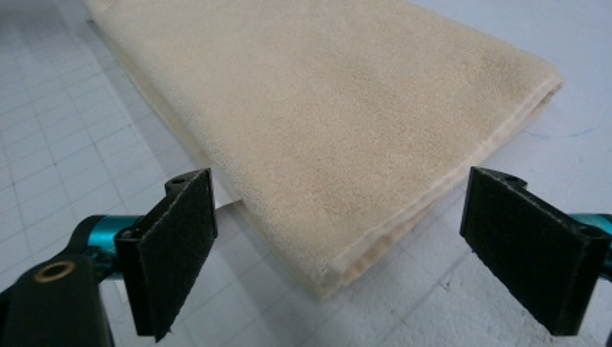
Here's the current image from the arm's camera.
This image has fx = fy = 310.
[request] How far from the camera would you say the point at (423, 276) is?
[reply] 0.14m.
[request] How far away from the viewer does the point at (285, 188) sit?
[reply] 0.14m.
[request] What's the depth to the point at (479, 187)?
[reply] 0.09m.
